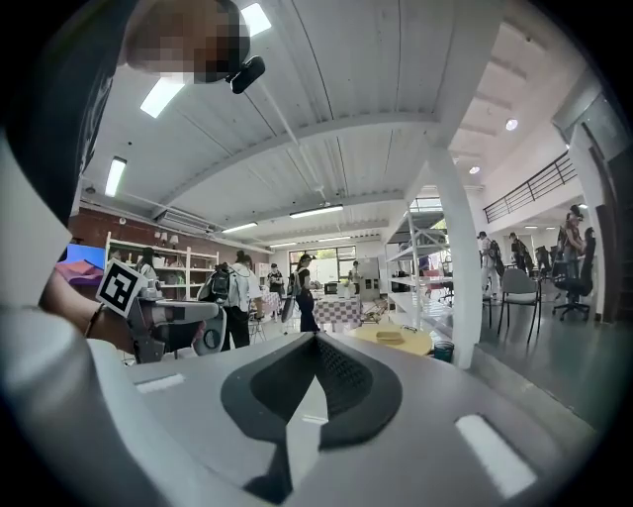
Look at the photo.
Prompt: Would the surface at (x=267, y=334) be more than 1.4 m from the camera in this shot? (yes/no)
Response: yes

